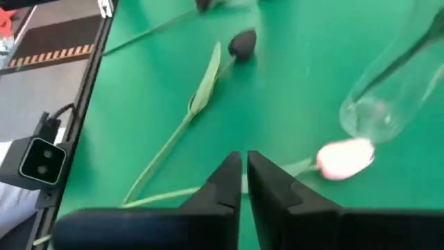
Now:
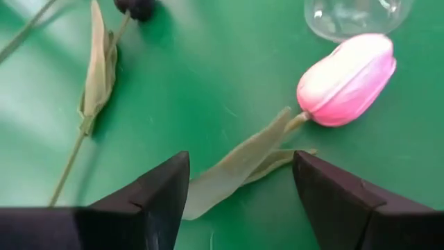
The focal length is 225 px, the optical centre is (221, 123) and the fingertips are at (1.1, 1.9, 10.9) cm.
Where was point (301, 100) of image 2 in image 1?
[319, 158]
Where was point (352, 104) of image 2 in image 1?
[344, 170]
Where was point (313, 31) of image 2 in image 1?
[340, 122]
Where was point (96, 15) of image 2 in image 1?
[216, 53]
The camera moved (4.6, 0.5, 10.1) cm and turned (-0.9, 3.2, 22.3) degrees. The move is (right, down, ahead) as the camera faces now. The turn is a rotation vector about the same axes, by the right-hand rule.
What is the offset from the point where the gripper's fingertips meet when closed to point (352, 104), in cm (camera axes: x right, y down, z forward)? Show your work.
In image 1: (344, 170)
Lens distortion: small, but the point shifts too little to triangulate reliably
Estimated depth ≈ 10.4 cm
Right of the camera = (x - centre x) · depth / focal length = (352 - 221) · 10.4 / 225 = 6.1 cm
Down from the camera = (y - centre y) · depth / focal length = (104 - 123) · 10.4 / 225 = -0.9 cm
Offset = (right, down, depth) - fingertips = (6.1, -0.9, 10.4) - (1.1, 1.9, 10.9) = (5.0, -2.8, -0.5) cm
Between the fingers? no
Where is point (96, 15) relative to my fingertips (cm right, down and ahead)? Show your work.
In image 1: (216, 53)
Lens distortion: small
With the camera's turn undone = (216, 53) rotated by (0.9, -3.2, -22.3) degrees = (176, 58)
Disparity in x = 176 - 96 = 80 px
Pixels from centre = 176 - 221 = -45 px
Depth = (focal length · move right - pixels from centre · move ahead) / disparity = (225 · 4.6 - (-45) · 10.1) / 80 = (1035 - (-454.5)) / 80 = 1489.5 / 80 = 18.6 cm
Right of the camera ≈ -10.5 cm
Down from the camera ≈ -9.0 cm
Offset = (right, down, depth) - fingertips = (-10.5, -9.0, 18.6) - (1.1, 1.9, 10.9) = (-11.6, -10.9, 7.7) cm
Between the fingers? no
